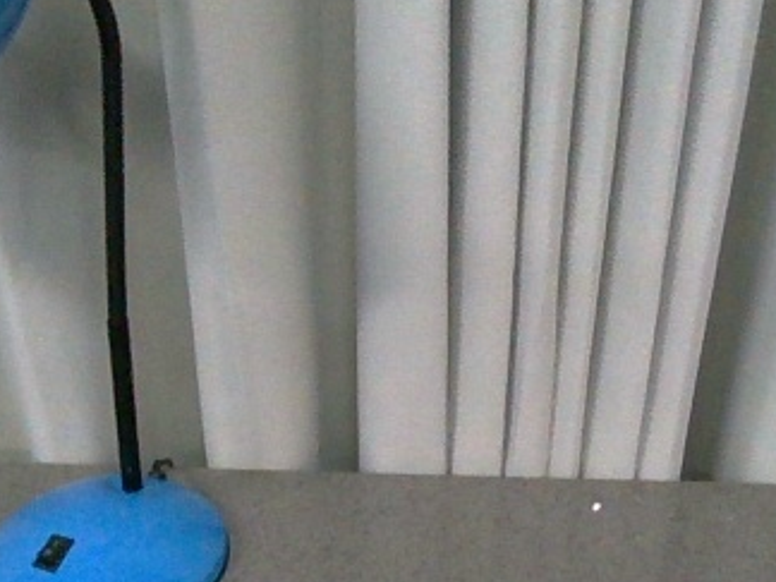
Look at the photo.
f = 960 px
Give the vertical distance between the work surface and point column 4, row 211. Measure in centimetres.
17.9 cm.

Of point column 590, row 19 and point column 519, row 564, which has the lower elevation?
Point column 519, row 564.

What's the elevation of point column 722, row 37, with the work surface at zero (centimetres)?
27.9 cm.

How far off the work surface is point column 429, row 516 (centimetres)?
0.0 cm.

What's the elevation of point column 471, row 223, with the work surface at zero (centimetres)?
17.7 cm.

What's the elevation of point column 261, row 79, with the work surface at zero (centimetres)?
25.2 cm.

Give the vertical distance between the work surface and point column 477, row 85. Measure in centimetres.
25.3 cm.

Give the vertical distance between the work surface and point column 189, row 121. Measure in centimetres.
23.1 cm.

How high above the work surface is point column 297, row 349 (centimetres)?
8.6 cm.

